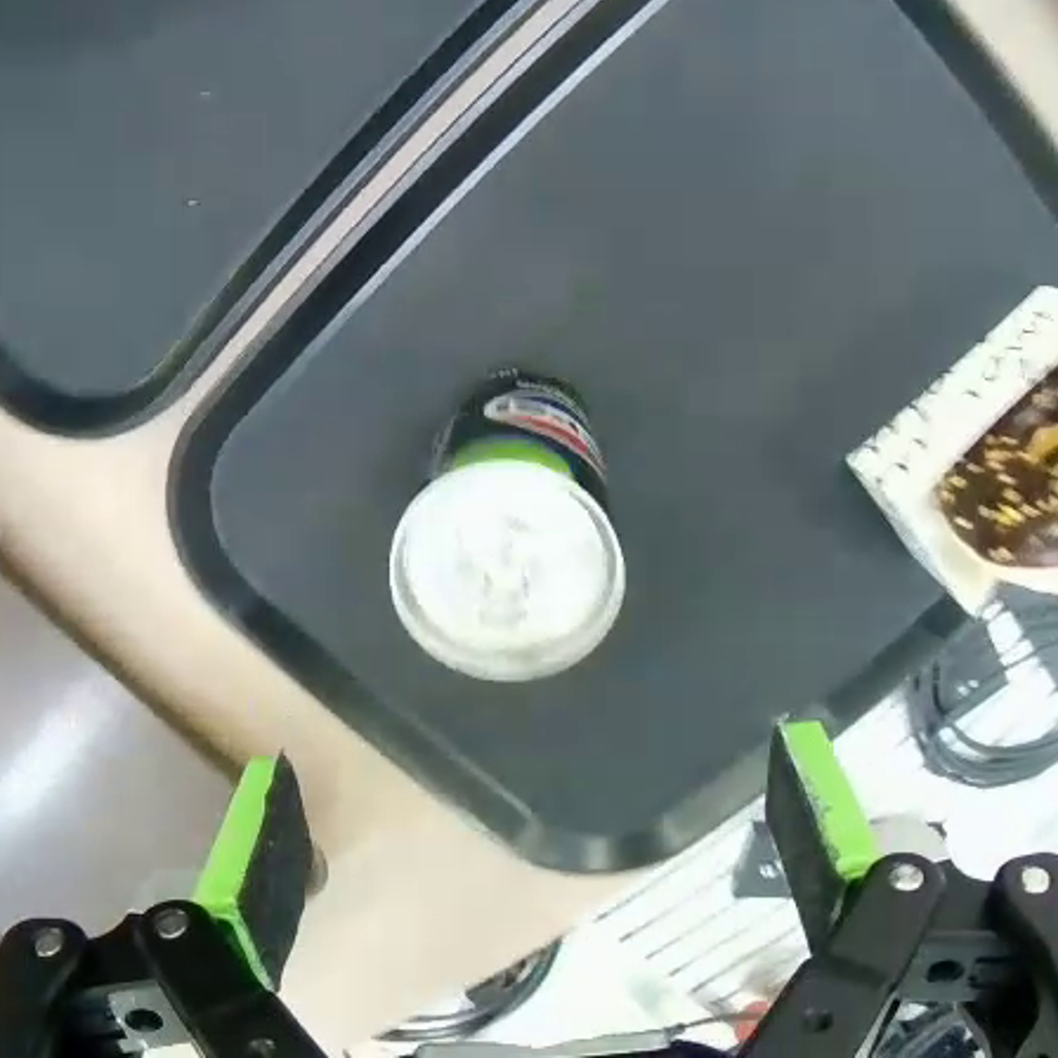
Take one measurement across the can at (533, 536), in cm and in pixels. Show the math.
True span ≈ 4.9 cm
Edges: (423, 487), (625, 578)
Apparent span = √((625 − 423)² + (578 − 487)²) = 222 px
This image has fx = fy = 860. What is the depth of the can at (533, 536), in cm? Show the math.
Depth = focal length × true span ÷ apparent span = 860 × 4.9 ÷ 222 = 19.0 cm
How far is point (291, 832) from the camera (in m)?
0.125
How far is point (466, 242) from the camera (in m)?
0.272
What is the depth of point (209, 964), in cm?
8.7
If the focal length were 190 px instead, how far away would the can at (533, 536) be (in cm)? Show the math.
Depth = focal length × true span ÷ apparent span = 190 × 4.9 ÷ 222 = 4.2 cm
